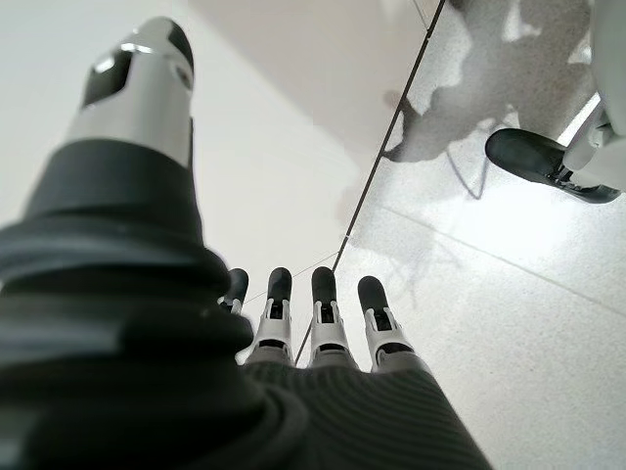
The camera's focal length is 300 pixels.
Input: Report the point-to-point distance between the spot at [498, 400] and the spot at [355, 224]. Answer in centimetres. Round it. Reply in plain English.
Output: The vector from the spot at [498, 400] to the spot at [355, 224] has a length of 45 centimetres.
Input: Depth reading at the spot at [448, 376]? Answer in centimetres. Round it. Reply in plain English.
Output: The spot at [448, 376] is at a depth of 67 centimetres.
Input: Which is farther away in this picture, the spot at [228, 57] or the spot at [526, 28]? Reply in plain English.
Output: Of the spot at [228, 57] and the spot at [526, 28], the more remote from the camera is the spot at [526, 28].
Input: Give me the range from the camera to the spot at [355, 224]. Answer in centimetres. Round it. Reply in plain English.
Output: The camera is separated from the spot at [355, 224] by 70 centimetres.
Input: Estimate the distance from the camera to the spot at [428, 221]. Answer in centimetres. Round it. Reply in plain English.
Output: From the viewpoint of this photo, the spot at [428, 221] is 64 centimetres away.
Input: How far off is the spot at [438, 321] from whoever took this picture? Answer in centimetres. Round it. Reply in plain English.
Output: The distance between the lens and the spot at [438, 321] is 66 centimetres.
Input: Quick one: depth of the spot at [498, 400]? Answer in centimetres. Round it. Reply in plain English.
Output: The depth at the spot at [498, 400] is 63 centimetres.
